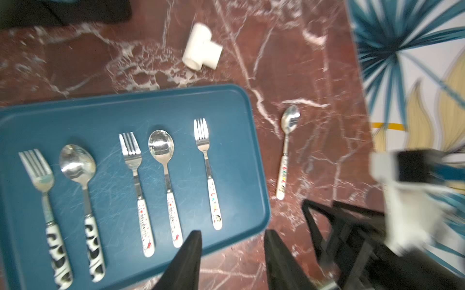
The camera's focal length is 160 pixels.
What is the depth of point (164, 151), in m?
0.257
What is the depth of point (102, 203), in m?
0.244
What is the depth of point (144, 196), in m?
0.261
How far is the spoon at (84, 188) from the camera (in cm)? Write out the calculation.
Physical span ≈ 16.0 cm
Edge pixels: (72, 144), (103, 257)
Span in pixels = sqrt((103 - 72)^2 + (257 - 144)^2) = 117 px
Depth = focal length * physical span / span in pixels = 160 * 16.0 / 117 = 21.9 cm
